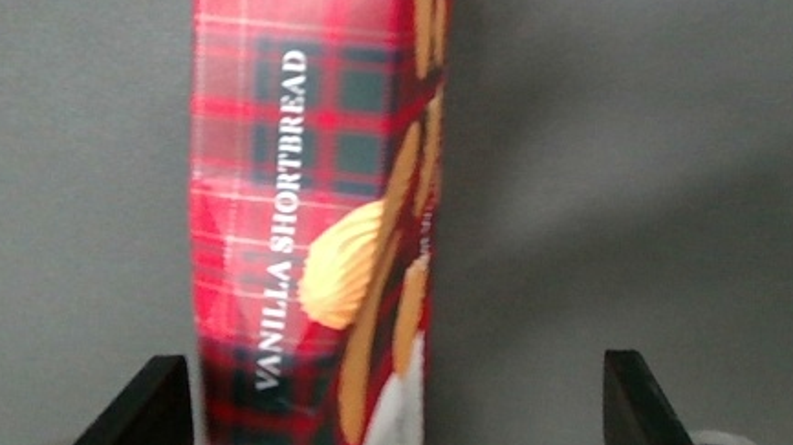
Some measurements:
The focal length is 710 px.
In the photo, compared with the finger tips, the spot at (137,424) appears lower.
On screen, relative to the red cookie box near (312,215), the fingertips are lower.
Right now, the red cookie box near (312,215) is 5cm from the gripper tips.
